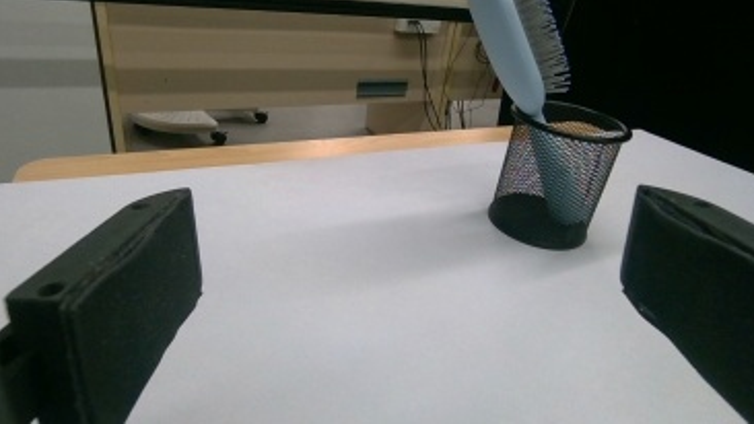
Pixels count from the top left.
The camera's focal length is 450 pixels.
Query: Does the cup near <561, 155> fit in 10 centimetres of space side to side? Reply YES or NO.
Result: YES
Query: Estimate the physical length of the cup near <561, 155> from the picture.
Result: approx. 12.6 centimetres
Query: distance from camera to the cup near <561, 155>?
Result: approx. 32.2 centimetres
